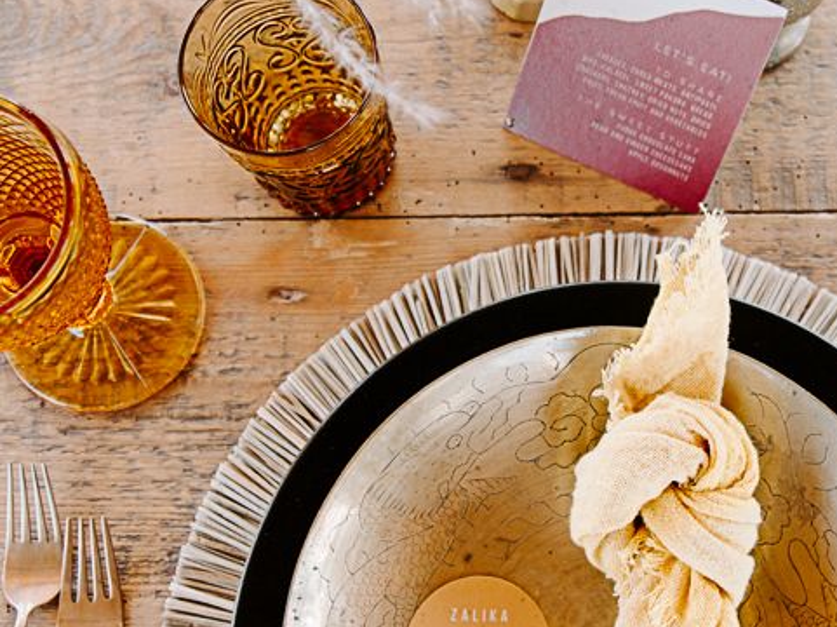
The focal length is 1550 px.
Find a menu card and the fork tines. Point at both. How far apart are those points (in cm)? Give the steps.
Menu card: pixel (641, 65), depth ≈ 63.2 cm
Fork tines: pixel (89, 561), depth ≈ 64.5 cm
Difference in the image plane ≈ 30.7 cm
Depth difference = 64.5 − 63.2 = 1.3 cm
Distance = √(difference in the image plane² + depth difference²) = √(30.7² + 1.3²) = 30.7 cm
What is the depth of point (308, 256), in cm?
67.5
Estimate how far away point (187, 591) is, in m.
0.628
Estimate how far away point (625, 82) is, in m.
0.637
